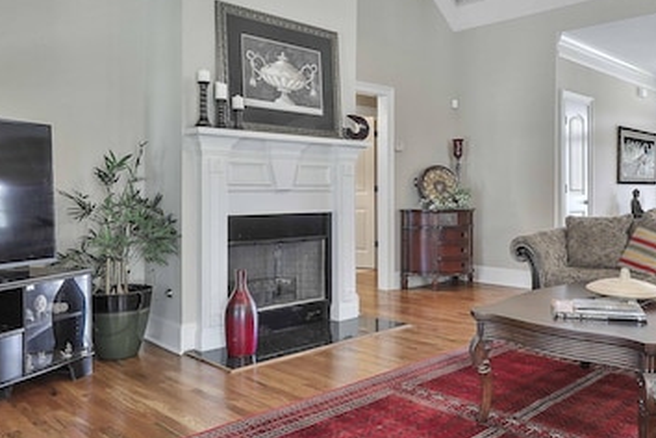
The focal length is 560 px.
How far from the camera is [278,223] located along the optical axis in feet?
13.9

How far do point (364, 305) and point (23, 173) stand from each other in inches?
114

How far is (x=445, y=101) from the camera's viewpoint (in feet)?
20.6

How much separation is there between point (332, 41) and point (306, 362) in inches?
96.2

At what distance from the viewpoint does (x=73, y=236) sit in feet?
13.3

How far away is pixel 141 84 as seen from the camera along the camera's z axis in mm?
4214

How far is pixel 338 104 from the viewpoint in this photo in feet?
14.5

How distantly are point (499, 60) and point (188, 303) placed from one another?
164 inches

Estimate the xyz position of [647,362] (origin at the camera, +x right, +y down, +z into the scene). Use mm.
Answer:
(1181, 529, 1965)

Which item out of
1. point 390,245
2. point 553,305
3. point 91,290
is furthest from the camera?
point 390,245

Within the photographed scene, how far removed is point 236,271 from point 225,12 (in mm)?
1786

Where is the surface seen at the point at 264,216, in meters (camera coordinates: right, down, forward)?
(-0.43, -0.03, 4.15)

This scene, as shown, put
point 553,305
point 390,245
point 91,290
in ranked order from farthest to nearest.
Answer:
point 390,245 → point 91,290 → point 553,305

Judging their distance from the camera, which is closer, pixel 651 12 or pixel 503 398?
pixel 503 398

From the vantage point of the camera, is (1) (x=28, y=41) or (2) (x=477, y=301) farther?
(2) (x=477, y=301)

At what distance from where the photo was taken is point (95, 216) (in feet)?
13.3

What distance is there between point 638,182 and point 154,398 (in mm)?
6678

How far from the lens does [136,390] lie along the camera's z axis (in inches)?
125

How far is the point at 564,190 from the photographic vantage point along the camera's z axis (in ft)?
18.9

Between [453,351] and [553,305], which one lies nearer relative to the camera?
[553,305]

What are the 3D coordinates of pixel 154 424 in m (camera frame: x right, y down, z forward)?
(-0.75, 0.91, 2.71)

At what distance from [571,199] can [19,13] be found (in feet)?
17.7

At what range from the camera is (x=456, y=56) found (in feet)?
20.9
